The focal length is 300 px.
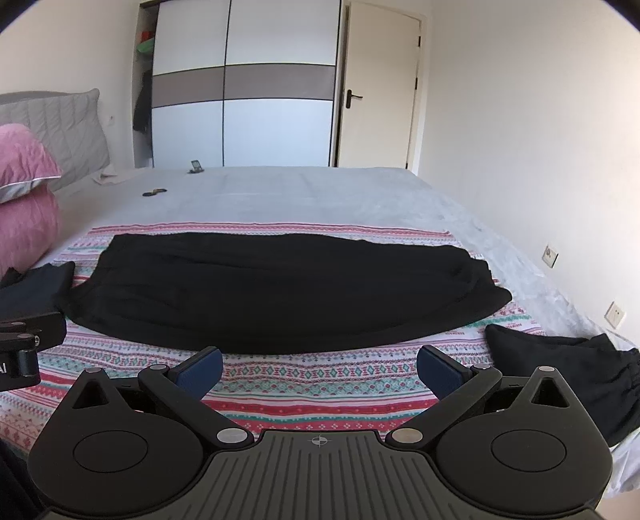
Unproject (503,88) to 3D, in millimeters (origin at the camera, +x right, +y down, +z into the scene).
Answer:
(1063, -1129, 1263)

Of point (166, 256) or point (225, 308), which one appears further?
point (166, 256)

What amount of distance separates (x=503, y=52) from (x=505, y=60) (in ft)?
0.195

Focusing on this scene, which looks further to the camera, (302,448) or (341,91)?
(341,91)

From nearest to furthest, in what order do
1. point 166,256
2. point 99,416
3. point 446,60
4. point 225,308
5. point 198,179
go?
point 99,416
point 225,308
point 166,256
point 198,179
point 446,60

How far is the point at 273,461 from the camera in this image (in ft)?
0.161

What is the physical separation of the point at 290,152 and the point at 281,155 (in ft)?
0.241

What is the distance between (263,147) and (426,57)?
1.698 metres

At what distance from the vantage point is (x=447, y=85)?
185.3cm

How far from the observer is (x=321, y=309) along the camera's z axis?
0.480 m

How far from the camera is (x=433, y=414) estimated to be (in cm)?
6.5

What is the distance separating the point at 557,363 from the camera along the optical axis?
326 millimetres

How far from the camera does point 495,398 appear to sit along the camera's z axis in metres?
0.077

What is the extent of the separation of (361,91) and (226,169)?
1.500m

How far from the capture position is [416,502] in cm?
3.8

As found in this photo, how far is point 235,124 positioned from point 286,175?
3.491 feet

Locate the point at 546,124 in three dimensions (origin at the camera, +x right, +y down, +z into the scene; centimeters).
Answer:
(110.6, -76.6, 102.4)

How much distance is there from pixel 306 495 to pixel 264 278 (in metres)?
0.517

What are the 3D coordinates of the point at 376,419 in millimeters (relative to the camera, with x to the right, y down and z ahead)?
(60, 165, 315)

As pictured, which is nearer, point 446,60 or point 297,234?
point 297,234

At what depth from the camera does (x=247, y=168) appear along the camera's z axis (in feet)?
4.852

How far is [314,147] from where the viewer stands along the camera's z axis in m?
2.131

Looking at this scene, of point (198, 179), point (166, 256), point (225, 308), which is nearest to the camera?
point (225, 308)
